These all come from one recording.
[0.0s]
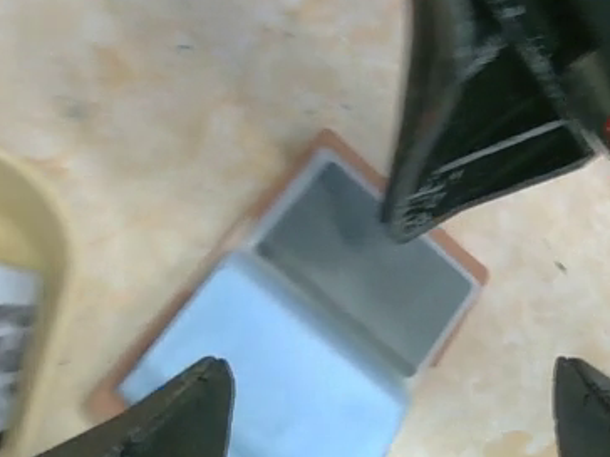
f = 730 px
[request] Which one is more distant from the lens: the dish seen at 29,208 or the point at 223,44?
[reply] the point at 223,44
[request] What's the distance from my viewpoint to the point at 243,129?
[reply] 32.3 cm
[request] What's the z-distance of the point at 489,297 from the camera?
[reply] 34.6 cm
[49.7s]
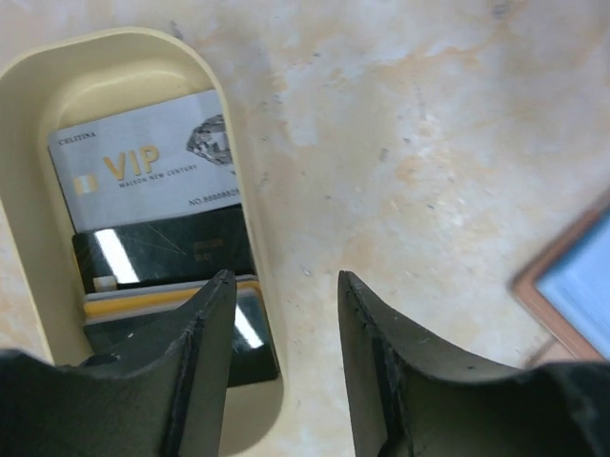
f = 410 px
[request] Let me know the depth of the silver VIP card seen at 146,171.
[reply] 19.3 cm
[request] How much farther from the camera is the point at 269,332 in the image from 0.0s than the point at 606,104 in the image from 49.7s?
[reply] 6.8 cm
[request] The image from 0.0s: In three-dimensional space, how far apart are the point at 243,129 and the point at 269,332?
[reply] 9.5 cm
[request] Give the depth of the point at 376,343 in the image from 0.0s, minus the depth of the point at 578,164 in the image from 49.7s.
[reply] 8.3 cm
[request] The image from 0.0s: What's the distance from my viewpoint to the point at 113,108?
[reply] 30.2 cm
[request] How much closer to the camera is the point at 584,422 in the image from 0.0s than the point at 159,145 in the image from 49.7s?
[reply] 6.9 cm
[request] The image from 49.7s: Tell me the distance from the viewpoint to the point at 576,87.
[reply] 20.6 cm
